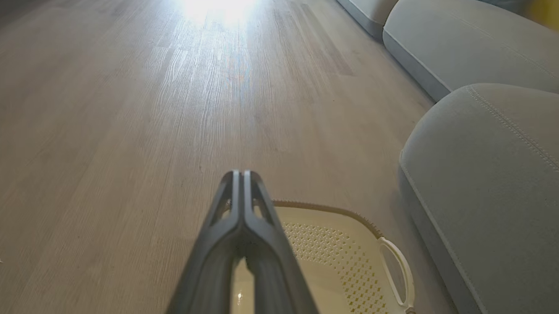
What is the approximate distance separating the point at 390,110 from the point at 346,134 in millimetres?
301

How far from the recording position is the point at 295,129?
95.2 cm

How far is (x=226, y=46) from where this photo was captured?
130.9cm

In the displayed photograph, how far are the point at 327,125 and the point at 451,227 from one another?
1.696ft

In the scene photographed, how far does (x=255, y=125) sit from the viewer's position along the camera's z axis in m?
0.919

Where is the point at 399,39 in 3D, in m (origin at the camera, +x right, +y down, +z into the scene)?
(0.582, -0.574, 1.485)

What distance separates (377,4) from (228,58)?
38.78 inches

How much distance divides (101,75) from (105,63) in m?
0.082

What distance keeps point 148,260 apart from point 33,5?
4.673ft

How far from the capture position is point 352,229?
54.5 centimetres

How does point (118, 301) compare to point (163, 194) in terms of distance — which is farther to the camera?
point (163, 194)

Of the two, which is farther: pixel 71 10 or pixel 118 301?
pixel 71 10

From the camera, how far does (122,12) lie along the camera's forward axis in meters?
1.359

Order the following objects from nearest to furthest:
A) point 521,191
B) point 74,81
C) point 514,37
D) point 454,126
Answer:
1. point 521,191
2. point 454,126
3. point 74,81
4. point 514,37

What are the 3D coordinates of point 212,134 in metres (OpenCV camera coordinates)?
(-0.191, -0.065, 0.844)

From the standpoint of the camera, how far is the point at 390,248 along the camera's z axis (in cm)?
49.3

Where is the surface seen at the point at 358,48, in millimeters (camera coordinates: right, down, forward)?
(423, -587, 1638)

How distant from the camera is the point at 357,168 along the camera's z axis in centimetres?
87.7

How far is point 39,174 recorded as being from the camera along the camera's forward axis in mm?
606

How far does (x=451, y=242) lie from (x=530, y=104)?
281 mm

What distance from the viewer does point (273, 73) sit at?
1211 millimetres

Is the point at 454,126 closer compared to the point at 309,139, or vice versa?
the point at 454,126

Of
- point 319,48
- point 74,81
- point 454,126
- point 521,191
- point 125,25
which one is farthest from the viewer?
point 319,48
